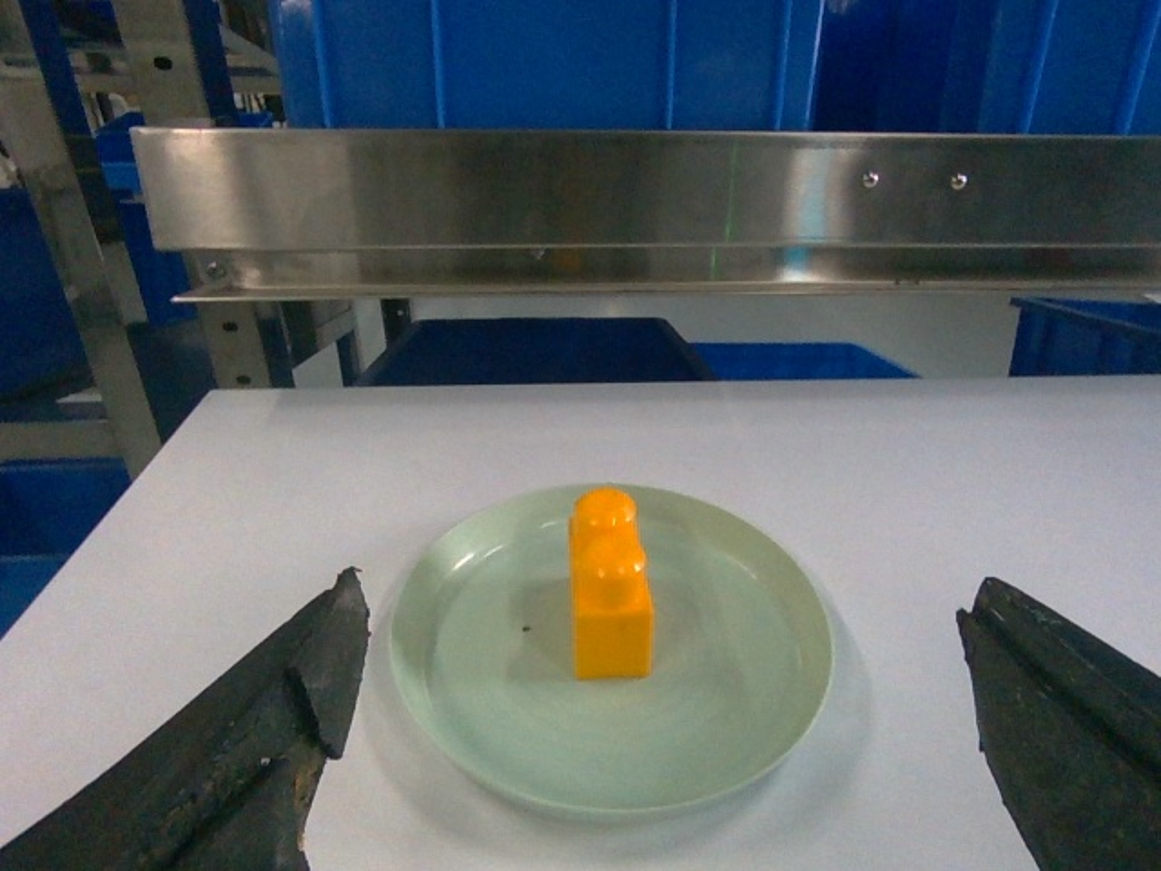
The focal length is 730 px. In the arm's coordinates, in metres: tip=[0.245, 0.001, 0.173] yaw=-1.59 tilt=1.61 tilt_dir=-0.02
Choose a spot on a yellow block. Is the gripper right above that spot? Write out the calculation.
Yellow block: pixel (612, 581)
Spot straight below the gripper: below the picture
Gap right in the picture: about -0.003 m
Gap up in the picture: about 0.140 m
Picture right, in the arm's axes = (cos(yaw), sin(yaw)) = (cos(-1.59), sin(-1.59)) = (-0.019, -1.000)
Picture up, in the arm's axes = (-sin(yaw), cos(yaw)) = (1.000, -0.019)
Move = gap right * picture right + gap up * picture up = -0.003 * (-0.019, -1.000) + 0.140 * (1.000, -0.019) = (0.140, 0.000) m
Target = tip + move = (0.245, 0.001) + (0.140, 0.000) = (0.385, 0.001) m
Length of the move = sqrt(0.140^2 + 0.000^2) = 0.140 m
Lined up (within 0.02 m)? 0.140 >= 0.02, so no
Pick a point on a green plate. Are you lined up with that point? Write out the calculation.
Green plate: pixel (762, 710)
Spot straight below the gripper: below the picture
Gap right in the picture: about 0.056 m
Gap up in the picture: about 0.122 m
Picture right, in the arm's axes = (cos(yaw), sin(yaw)) = (cos(-1.59), sin(-1.59)) = (-0.019, -1.000)
Picture up, in the arm's axes = (-sin(yaw), cos(yaw)) = (1.000, -0.019)
Move = gap right * picture right + gap up * picture up = 0.056 * (-0.019, -1.000) + 0.122 * (1.000, -0.019) = (0.121, -0.058) m
Target = tip + move = (0.245, 0.001) + (0.121, -0.058) = (0.366, -0.057) m
Length of the move = sqrt(0.121^2 + (-0.058)^2) = 0.134 m
Lined up (within 0.02 m)? 0.134 >= 0.02, so no
